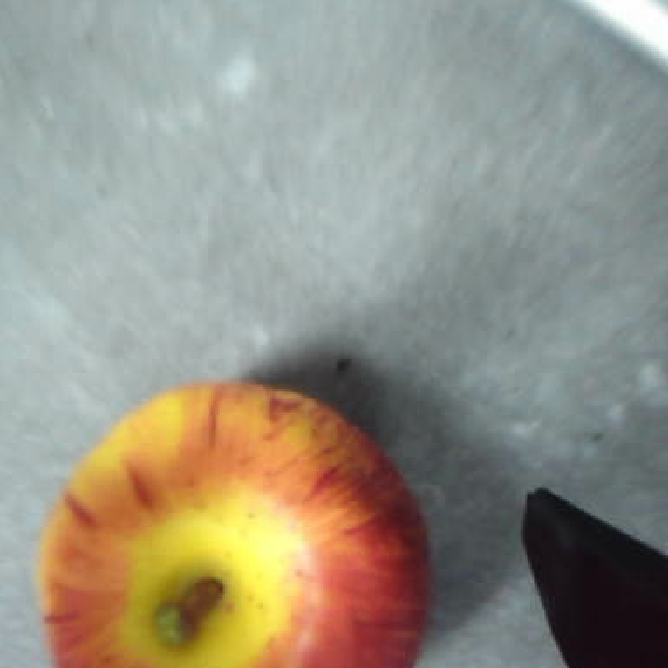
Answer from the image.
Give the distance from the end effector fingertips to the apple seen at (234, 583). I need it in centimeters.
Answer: about 1.0 cm
